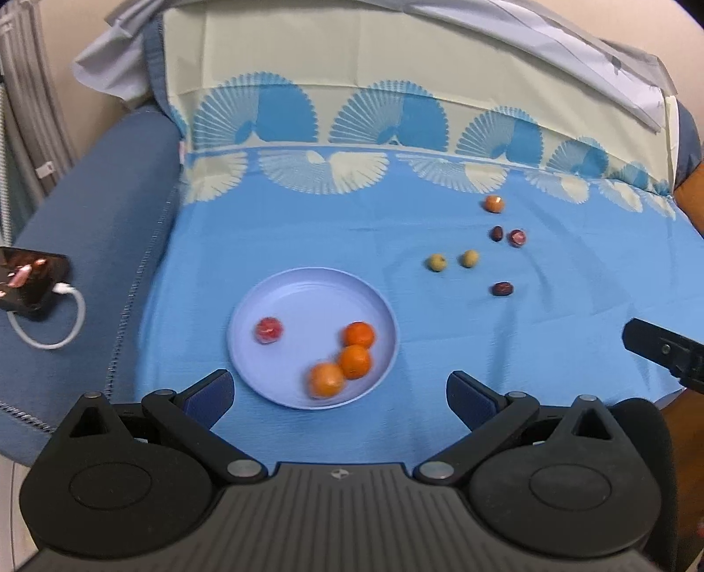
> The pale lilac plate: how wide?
0.198 m
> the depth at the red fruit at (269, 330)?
0.374 m
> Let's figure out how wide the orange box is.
not in this picture
